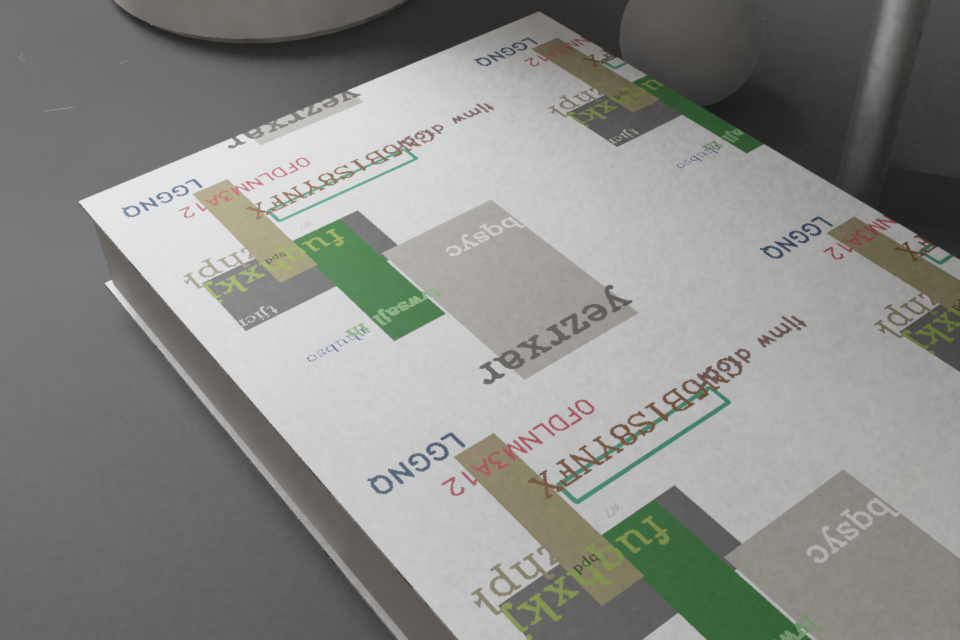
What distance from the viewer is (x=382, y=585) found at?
229mm

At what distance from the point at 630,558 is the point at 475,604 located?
2.9 cm

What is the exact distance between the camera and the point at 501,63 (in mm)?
335

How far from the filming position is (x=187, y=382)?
283mm

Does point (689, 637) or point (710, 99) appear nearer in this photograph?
point (689, 637)

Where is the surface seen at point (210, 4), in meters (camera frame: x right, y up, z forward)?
(-0.089, 0.104, 0.389)

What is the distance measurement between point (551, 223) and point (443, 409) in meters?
0.064

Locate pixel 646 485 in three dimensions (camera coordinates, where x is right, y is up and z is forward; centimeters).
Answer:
(3.2, -3.1, 22.3)

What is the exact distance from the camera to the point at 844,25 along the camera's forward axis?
0.401 m

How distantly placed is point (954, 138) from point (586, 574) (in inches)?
7.25

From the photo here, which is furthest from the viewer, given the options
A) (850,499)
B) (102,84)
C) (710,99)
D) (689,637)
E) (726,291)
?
(102,84)

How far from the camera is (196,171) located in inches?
11.82

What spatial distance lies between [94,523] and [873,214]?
0.630ft

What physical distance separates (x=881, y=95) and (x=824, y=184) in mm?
27

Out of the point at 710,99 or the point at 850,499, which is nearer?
the point at 850,499

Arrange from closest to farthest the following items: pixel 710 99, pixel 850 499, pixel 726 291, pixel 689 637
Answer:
pixel 689 637 < pixel 850 499 < pixel 726 291 < pixel 710 99

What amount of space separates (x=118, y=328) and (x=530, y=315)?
0.364ft

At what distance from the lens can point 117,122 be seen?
0.368 metres

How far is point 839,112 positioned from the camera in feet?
1.190

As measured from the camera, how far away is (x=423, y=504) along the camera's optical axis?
221 millimetres

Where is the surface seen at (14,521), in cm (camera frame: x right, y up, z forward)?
(-10.1, -4.4, 25.5)

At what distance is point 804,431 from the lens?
232mm

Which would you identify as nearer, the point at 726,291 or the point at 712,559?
the point at 712,559
